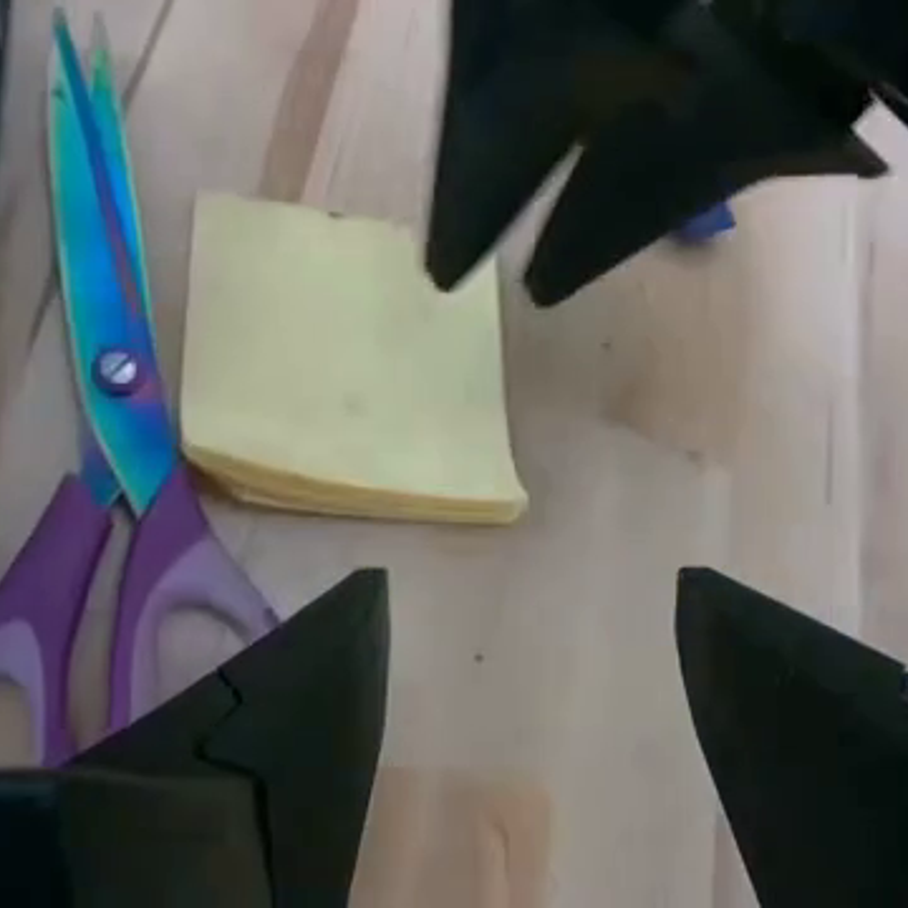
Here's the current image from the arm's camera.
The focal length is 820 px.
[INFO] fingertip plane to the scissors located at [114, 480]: 56 mm.
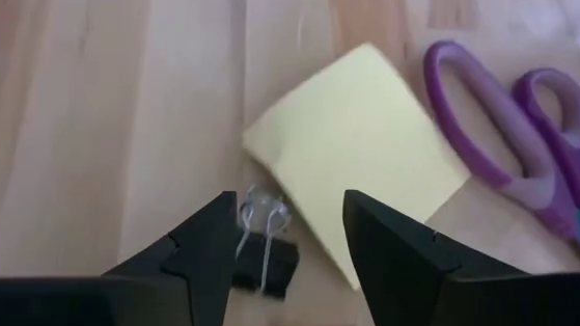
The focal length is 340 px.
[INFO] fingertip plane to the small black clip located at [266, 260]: 9 mm.
